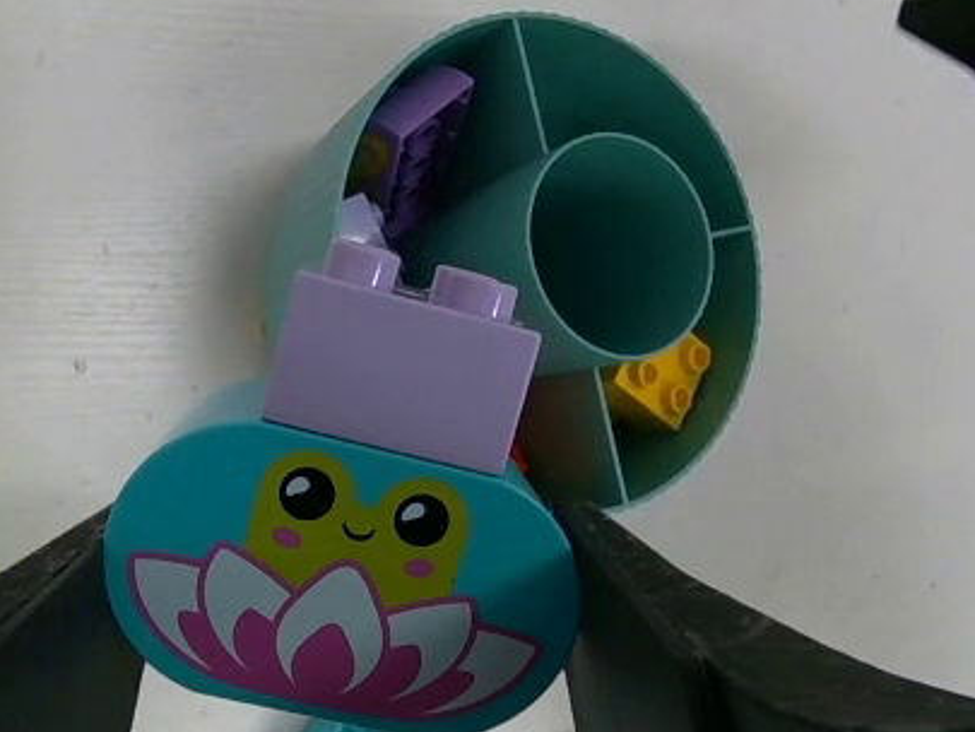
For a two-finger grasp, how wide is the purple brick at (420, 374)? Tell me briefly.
1.9 cm wide.
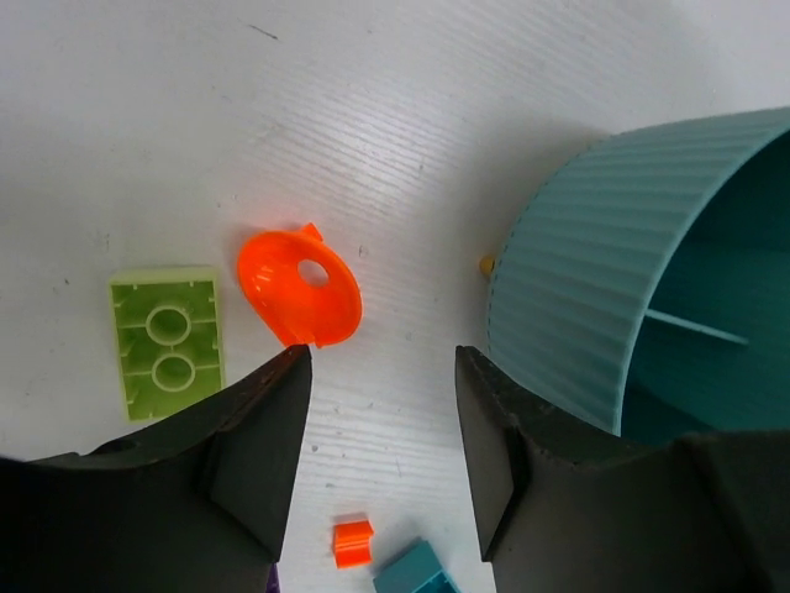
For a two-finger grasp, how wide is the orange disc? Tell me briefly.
4.6 cm wide.
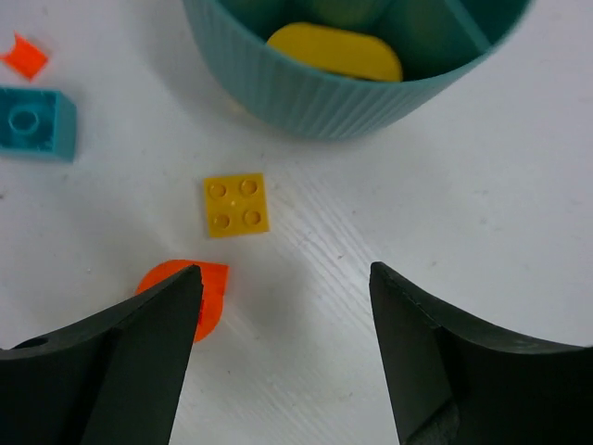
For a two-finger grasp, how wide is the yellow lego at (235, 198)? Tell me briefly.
3.0 cm wide.
